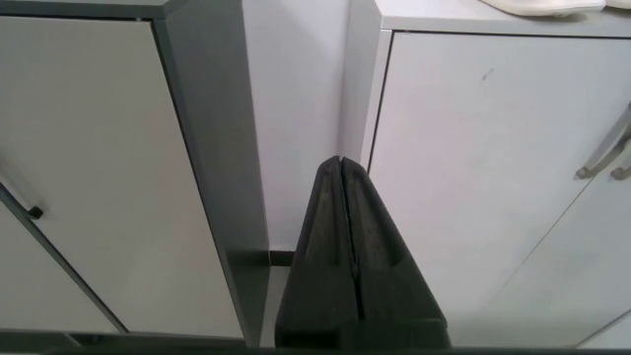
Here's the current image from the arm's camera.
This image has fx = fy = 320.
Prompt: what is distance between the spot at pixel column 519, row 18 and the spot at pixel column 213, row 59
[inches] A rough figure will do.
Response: 11 inches

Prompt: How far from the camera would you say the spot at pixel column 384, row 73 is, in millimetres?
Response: 244 millimetres

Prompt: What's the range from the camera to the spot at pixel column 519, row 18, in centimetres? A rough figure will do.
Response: 23 centimetres

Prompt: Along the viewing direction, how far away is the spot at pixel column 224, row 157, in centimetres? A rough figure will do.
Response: 41 centimetres

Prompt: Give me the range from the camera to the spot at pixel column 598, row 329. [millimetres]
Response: 549 millimetres

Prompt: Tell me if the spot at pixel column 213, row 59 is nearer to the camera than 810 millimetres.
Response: yes

